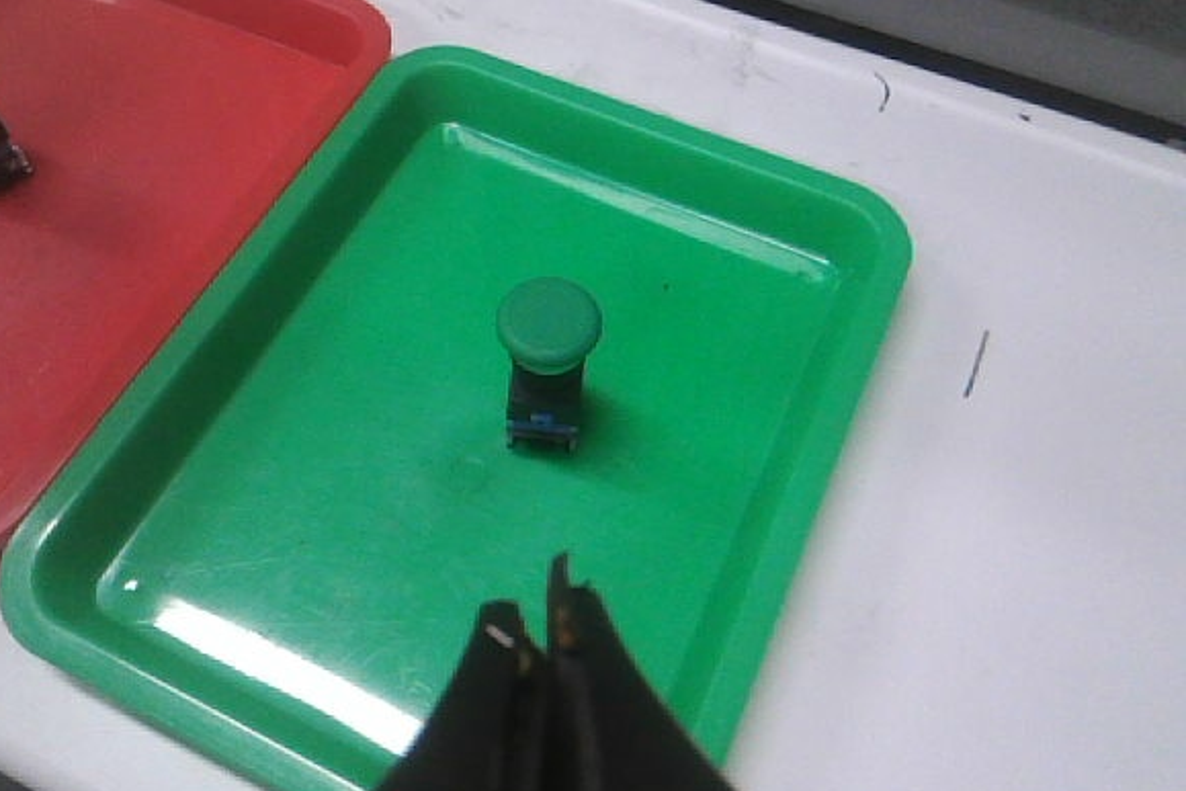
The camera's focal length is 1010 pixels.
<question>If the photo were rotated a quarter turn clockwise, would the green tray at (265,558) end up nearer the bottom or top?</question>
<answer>top</answer>
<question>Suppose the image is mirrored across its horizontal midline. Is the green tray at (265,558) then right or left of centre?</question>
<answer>left</answer>
